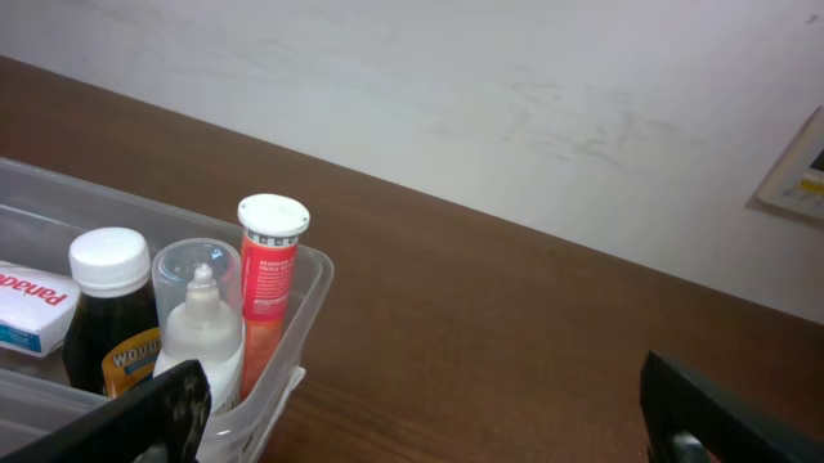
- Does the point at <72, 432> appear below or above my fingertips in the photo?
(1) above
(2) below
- (2)
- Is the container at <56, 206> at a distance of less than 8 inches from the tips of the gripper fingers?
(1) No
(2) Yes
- (1)
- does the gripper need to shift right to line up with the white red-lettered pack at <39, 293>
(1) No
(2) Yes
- (1)
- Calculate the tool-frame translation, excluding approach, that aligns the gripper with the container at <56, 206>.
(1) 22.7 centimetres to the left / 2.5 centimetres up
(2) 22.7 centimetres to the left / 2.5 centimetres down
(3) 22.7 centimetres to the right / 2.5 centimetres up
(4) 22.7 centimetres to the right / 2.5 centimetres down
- (2)
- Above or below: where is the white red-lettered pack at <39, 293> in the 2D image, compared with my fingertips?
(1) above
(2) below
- (1)
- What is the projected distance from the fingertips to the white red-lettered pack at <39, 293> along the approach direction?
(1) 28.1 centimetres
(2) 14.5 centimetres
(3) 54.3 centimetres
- (2)
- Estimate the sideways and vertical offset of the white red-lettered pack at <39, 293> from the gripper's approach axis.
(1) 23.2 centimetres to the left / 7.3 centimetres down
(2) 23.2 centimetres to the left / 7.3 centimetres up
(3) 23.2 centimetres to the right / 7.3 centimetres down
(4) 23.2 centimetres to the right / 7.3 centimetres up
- (1)
